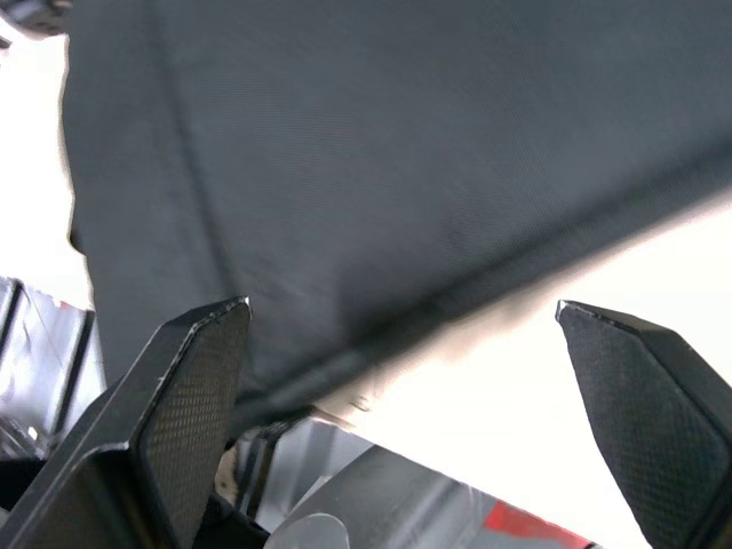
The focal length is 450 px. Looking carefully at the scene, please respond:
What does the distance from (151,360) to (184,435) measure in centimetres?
1.3

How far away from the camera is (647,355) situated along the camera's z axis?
0.072 metres

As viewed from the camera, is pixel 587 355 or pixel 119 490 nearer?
pixel 119 490

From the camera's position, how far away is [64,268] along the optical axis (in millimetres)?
280

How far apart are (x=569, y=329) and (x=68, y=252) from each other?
0.975 ft

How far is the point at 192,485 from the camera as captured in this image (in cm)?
7.1

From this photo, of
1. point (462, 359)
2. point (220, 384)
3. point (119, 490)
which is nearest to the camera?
point (119, 490)

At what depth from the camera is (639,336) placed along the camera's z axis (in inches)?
2.97

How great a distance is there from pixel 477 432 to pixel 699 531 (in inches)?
4.73

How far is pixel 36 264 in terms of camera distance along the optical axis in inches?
12.36

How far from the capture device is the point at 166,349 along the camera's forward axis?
0.072m

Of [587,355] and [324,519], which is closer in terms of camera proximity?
[587,355]

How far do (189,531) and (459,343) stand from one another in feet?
0.416

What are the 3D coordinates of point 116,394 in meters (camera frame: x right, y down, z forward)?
(-0.035, 0.018, 0.064)

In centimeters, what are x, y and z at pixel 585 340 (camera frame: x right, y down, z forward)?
(4.7, 1.4, 9.3)

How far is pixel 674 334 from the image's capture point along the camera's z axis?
0.077 metres

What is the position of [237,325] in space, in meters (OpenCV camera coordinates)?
(-0.027, 0.012, 0.096)

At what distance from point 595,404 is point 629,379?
0.049 ft

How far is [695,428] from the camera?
61 millimetres

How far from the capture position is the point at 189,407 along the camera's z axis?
69 millimetres

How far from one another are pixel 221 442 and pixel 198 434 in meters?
0.013

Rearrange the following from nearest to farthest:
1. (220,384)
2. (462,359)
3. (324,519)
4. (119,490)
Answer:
(119,490) → (220,384) → (462,359) → (324,519)

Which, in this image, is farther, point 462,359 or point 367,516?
point 367,516
